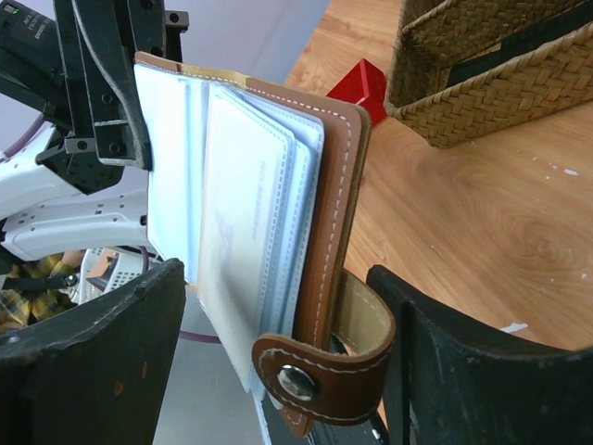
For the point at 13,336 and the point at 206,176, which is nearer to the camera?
the point at 13,336

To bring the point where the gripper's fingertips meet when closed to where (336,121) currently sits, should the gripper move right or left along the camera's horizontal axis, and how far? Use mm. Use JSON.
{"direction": "right", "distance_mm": 17}

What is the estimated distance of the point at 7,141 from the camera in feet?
2.134

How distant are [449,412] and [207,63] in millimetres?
717

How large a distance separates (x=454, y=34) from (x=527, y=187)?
0.144 meters

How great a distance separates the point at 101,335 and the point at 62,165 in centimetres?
34.4

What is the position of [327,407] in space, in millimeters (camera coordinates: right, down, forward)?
(7, 42, 89)

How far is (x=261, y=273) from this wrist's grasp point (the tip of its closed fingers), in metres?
0.037

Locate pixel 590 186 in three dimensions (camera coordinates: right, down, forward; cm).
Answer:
(17.2, -2.1, 23.2)

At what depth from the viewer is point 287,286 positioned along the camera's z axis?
0.106 metres

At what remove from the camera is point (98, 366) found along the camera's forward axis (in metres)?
0.081

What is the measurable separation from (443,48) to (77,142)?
0.296 metres

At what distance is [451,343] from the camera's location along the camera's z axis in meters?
0.072

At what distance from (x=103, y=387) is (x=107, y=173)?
1.068ft

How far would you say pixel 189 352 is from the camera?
0.621 metres

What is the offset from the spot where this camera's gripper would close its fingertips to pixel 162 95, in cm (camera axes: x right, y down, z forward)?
(-4.8, -7.0, 1.5)

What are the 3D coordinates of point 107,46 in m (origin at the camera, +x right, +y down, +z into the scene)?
(-0.107, -0.099, 0.220)

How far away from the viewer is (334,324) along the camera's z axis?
0.107m

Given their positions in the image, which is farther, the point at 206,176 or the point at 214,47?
the point at 214,47

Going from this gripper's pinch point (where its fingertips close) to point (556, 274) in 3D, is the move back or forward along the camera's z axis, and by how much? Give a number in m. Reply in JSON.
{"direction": "forward", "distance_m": 0.083}

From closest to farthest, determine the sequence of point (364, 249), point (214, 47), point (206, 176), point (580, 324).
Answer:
point (206, 176), point (580, 324), point (364, 249), point (214, 47)

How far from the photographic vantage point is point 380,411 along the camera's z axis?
0.299 m

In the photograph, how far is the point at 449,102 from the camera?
27.4 centimetres

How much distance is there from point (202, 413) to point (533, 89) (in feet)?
1.675

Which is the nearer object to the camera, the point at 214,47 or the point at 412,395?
the point at 412,395

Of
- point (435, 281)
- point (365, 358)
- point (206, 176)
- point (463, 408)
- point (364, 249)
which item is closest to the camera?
point (463, 408)

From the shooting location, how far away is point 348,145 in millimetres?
88
